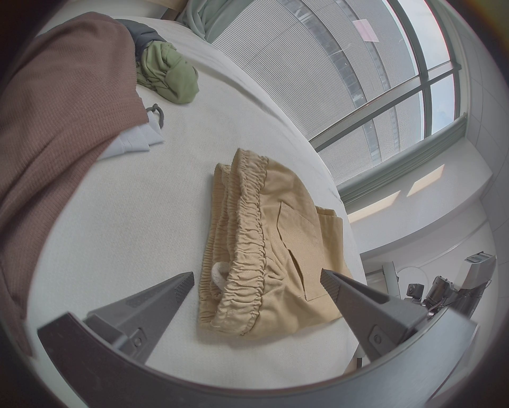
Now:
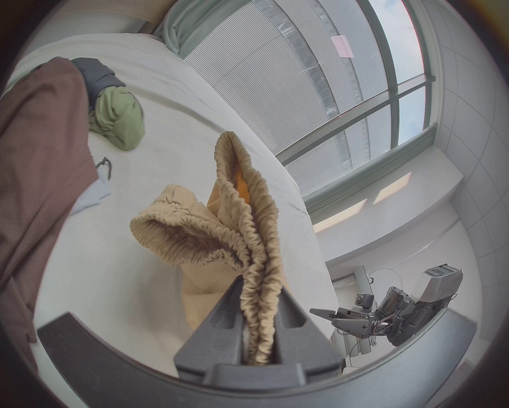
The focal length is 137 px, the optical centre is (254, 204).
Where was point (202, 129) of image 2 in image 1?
[248, 102]
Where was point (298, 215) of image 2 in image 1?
[336, 202]
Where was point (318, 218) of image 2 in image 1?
[350, 209]
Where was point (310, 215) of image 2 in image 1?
[344, 204]
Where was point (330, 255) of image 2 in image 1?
[363, 248]
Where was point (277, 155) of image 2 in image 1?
[309, 142]
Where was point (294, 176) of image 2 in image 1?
[325, 163]
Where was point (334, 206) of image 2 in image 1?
[367, 197]
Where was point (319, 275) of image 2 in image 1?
[357, 266]
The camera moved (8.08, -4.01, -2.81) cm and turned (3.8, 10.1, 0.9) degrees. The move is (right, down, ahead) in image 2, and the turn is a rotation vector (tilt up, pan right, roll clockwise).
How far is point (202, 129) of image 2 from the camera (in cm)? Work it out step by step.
Match in image 1: (248, 102)
Lens distortion: too large to triangulate
Depth ≈ 39.4 cm
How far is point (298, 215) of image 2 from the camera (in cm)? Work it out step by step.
Match in image 1: (336, 202)
Lens distortion: too large to triangulate
Depth ≈ 90.0 cm
